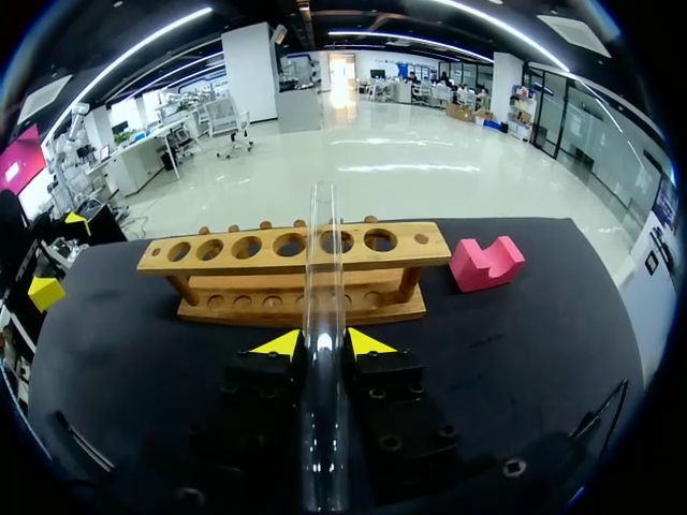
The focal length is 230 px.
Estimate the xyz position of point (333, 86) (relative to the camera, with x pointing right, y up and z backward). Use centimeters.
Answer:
(9.4, 449.4, -508.3)

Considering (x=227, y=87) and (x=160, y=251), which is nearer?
(x=160, y=251)

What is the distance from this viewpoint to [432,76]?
466.5 cm

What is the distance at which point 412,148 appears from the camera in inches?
107.98

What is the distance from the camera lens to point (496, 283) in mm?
201

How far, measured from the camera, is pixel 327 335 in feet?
0.335

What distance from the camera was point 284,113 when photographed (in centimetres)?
314.7

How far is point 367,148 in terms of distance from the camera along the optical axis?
272.7 cm

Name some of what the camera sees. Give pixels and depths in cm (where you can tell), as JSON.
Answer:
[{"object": "pink block", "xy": [485, 262], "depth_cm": 18.5}, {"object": "wooden test tube rack", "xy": [248, 280]}]

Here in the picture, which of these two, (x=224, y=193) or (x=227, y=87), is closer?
(x=224, y=193)

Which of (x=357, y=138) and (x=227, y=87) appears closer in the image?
(x=357, y=138)

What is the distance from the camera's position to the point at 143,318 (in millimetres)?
191

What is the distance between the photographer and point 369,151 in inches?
104.12

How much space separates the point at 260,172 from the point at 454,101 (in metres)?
5.644

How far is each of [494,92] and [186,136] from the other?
696.4 cm

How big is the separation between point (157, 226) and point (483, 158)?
14.017ft

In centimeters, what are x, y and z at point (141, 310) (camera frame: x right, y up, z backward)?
(-23.1, -7.5, -19.8)

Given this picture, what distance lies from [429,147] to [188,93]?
15.153ft
